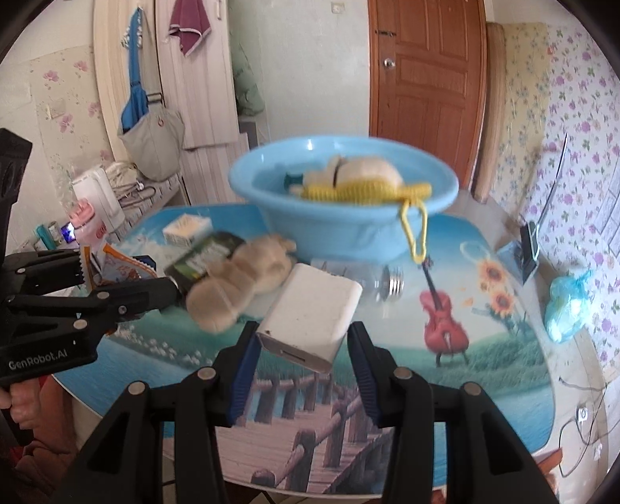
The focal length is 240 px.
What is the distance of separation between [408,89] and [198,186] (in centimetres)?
144.8

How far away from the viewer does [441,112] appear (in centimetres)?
133.6

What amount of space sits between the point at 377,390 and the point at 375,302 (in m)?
0.155

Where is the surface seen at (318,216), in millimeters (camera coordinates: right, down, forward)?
(6, -24, 168)

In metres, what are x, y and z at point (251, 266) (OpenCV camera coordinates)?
(-0.049, 0.012, 0.201)

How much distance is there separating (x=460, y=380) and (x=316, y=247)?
172mm

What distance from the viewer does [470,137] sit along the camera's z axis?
1.414m

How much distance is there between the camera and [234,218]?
1.158 feet

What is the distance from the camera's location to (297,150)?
0.345m

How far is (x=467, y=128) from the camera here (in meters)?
1.374

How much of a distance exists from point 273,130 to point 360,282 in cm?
161.6

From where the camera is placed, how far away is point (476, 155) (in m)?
1.482

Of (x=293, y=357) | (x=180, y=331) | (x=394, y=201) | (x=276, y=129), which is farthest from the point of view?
(x=276, y=129)

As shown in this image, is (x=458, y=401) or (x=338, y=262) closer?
(x=458, y=401)

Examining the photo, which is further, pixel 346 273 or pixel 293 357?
pixel 346 273

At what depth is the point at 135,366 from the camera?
6.36 inches

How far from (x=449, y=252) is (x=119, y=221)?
87.1cm

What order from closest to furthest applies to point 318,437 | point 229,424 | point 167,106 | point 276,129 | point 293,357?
point 229,424, point 293,357, point 318,437, point 167,106, point 276,129

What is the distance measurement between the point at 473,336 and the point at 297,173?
12.13 inches

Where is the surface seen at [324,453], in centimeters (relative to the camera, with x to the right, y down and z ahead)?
(1.0, 12.9, 11.7)

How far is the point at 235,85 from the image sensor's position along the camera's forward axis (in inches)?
39.64

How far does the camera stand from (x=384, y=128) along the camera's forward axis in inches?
58.32

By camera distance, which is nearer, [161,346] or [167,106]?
[161,346]
